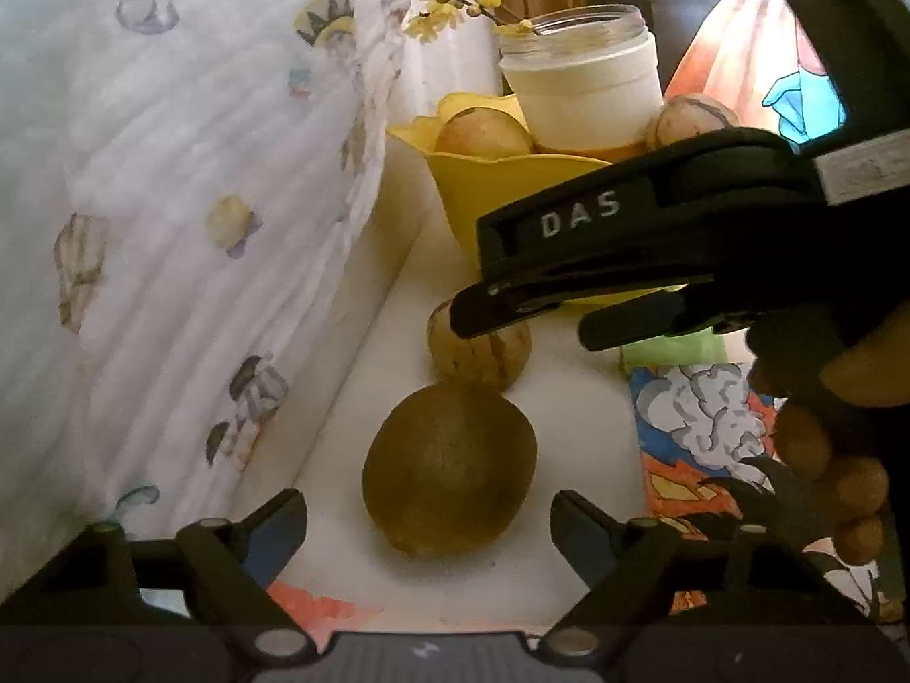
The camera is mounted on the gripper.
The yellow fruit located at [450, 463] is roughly 0.053m across.
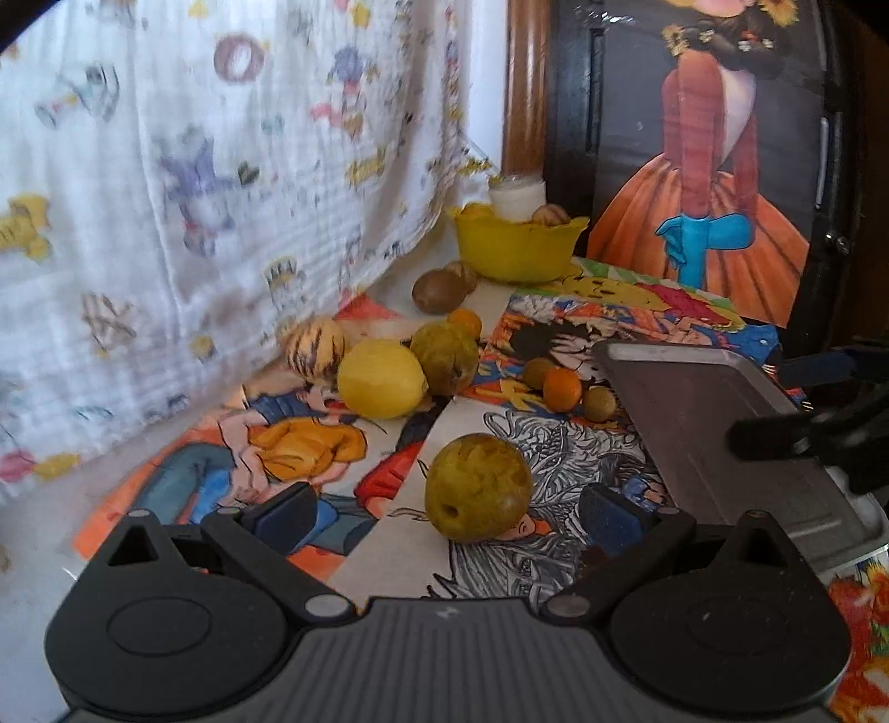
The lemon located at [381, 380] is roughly 0.057m across.
